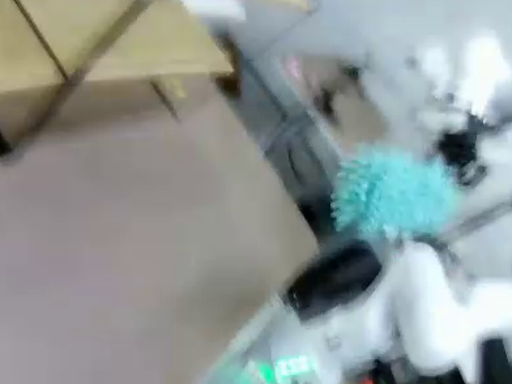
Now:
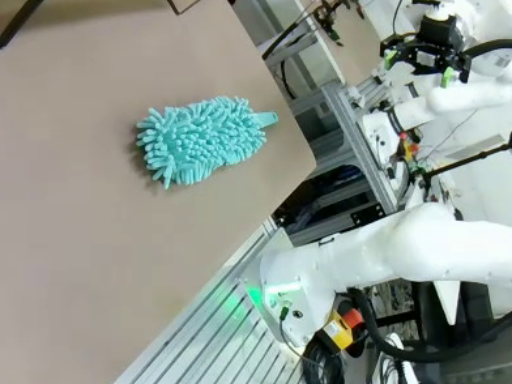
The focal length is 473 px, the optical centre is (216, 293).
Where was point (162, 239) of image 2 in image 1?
[168, 324]
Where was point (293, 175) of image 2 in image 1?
[293, 255]
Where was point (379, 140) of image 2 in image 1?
hidden
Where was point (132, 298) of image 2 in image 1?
[141, 378]
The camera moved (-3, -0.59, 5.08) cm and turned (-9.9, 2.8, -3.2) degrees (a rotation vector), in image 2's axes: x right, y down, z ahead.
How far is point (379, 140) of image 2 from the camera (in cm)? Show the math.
Match in image 1: hidden, so can't triangulate
Estimated depth: about 176.3 cm
